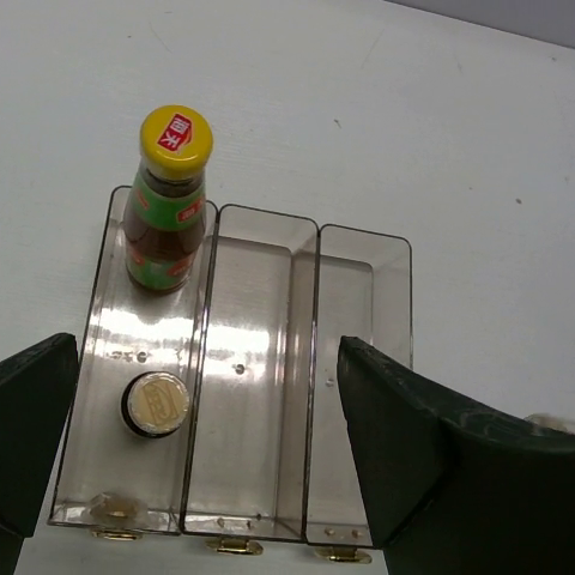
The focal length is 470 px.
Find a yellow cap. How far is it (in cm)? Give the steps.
Pixel: (176, 137)
Edge pixels: (176, 106), (176, 180)
Size in the image = 180 − 106 = 74 px
Real size ≈ 3.4 cm
Depth = focal length × real size ÷ size in the image = 470 × 3.4 ÷ 74 = 21.6 cm
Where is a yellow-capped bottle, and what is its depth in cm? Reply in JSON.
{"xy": [165, 204], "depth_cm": 24.1}
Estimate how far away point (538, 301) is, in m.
0.454
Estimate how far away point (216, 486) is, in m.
0.356
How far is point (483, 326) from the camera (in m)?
0.436
